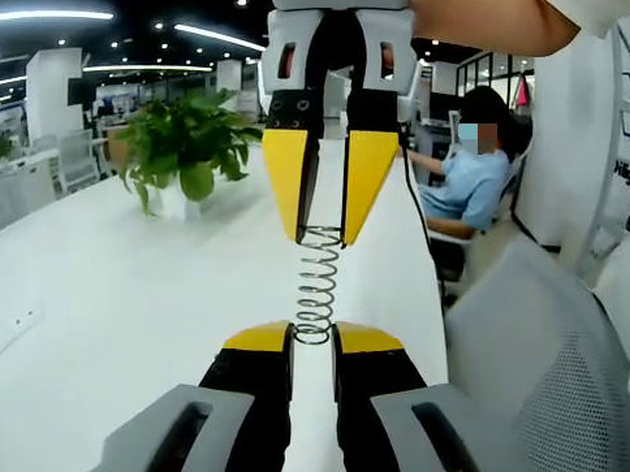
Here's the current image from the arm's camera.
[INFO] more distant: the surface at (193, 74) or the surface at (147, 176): the surface at (193, 74)
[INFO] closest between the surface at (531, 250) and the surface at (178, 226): the surface at (531, 250)
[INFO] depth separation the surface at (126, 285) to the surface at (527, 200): 185.3 cm
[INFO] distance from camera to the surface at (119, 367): 24.6 cm
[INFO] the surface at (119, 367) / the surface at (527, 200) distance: 320.2 cm
